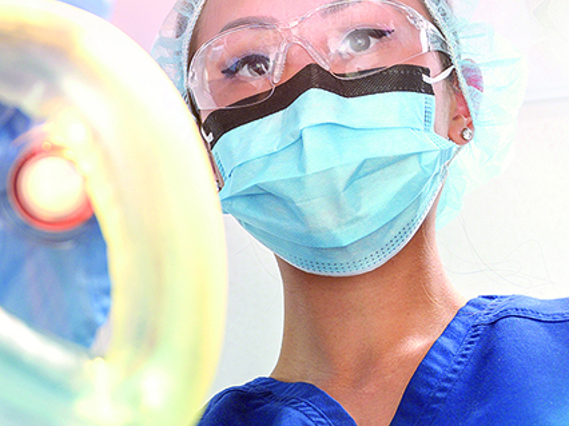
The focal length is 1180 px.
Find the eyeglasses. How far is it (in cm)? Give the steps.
Location: (318, 35)
Edges: (187, 80), (430, 23)
Apparent size = √((430 − 187)² + (80 − 23)²) = 250 px
True size ≈ 14.6 cm
Distance = focal length × true size ÷ apparent size = 1180 × 14.6 ÷ 250 = 68.9 cm
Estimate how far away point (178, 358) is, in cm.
34.5
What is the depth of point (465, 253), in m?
0.97
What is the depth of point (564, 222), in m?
0.96
